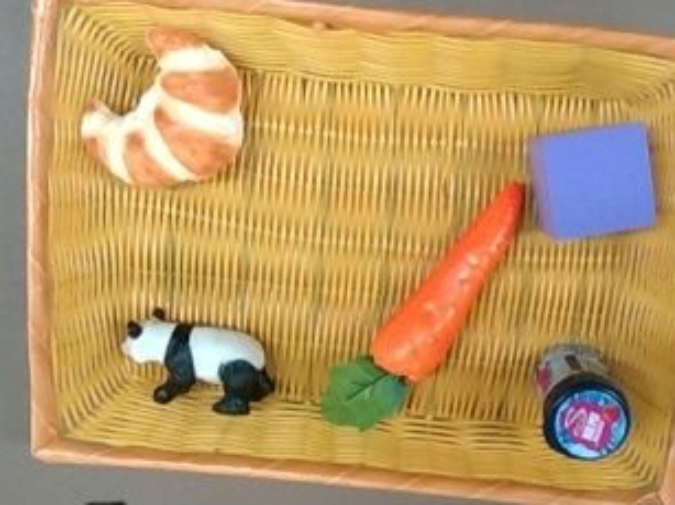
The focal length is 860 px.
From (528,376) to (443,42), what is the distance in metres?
0.223

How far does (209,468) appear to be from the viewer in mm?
519

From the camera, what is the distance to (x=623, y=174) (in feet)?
1.543

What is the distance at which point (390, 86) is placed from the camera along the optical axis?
0.543 m

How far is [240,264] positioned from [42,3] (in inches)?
7.64

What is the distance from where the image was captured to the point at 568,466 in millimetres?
523

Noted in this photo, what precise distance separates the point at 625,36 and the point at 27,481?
0.486 m

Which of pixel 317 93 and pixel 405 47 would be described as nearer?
pixel 405 47

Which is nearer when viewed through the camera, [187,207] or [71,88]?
[71,88]

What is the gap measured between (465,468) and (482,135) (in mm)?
210

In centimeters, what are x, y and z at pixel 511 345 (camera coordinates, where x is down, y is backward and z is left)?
(6.1, -55.1, -11.4)

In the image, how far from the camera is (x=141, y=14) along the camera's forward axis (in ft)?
1.669

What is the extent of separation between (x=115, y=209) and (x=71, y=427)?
138 millimetres

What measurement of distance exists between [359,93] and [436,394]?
0.665 feet

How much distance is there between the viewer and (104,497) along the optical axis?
0.604 meters

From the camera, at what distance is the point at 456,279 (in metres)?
0.519

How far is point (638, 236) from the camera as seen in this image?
0.522 m

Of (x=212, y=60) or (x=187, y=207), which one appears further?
(x=187, y=207)

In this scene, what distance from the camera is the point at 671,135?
49.2 centimetres

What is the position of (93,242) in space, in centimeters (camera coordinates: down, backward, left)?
(-0.7, -55.7, 15.2)

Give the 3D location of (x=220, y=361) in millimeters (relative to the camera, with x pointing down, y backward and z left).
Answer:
(67, -543, 71)
